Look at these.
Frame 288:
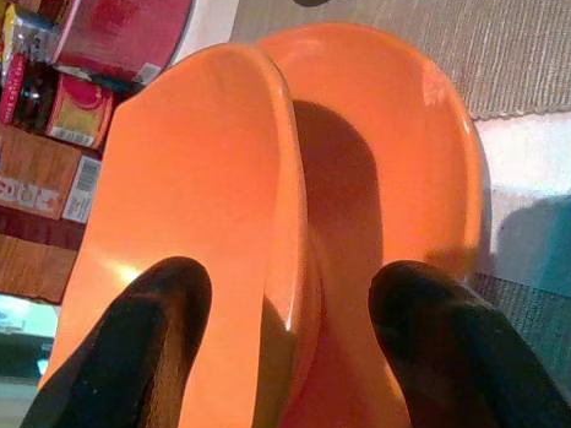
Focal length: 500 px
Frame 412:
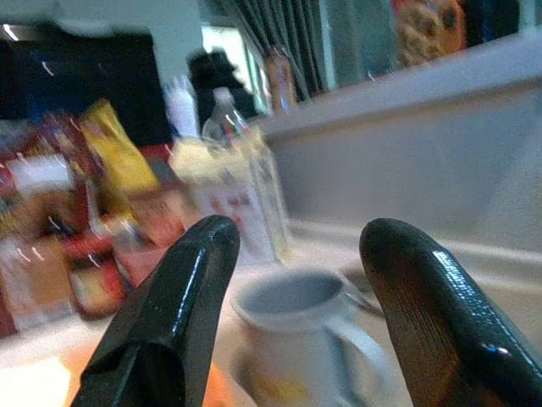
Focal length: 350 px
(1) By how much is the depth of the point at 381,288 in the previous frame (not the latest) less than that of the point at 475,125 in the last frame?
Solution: 24.9 cm
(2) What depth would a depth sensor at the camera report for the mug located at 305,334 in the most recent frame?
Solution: 22.1 cm
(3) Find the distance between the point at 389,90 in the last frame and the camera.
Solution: 39.1 cm
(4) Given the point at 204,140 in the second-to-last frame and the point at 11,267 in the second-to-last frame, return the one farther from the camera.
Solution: the point at 11,267 in the second-to-last frame
